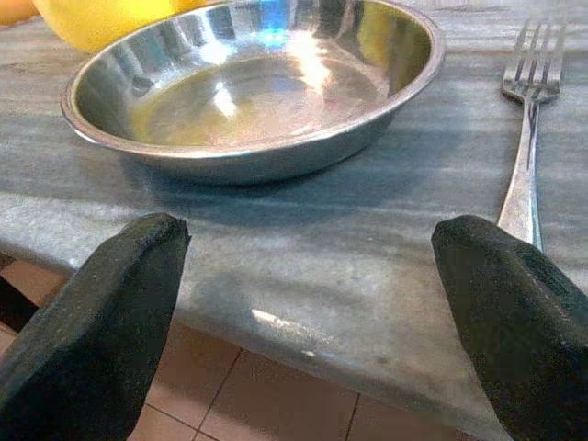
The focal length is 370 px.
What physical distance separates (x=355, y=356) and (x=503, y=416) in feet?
0.11

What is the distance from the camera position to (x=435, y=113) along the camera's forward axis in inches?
6.36

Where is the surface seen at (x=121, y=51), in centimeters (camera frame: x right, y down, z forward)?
(-8.8, -8.2, 18.7)

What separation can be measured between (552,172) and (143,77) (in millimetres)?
187

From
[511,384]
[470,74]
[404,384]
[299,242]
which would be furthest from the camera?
[470,74]

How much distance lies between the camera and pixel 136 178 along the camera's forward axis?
0.525 ft

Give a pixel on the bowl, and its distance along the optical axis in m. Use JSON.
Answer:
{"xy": [249, 93], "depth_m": 0.199}

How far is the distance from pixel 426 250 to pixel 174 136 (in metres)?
0.13

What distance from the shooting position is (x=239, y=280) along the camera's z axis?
115mm

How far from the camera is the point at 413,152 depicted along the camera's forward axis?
145mm

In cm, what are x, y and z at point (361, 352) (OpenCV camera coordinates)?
(1.7, 3.5, 9.4)

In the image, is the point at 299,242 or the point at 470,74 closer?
the point at 299,242

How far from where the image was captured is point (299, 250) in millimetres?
119

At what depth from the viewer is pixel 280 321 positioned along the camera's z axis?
10.3 cm

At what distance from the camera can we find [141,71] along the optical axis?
191mm

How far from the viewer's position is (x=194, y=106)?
0.644 feet

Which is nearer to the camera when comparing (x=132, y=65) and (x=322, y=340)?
(x=322, y=340)

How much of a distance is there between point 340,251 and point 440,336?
1.49 inches
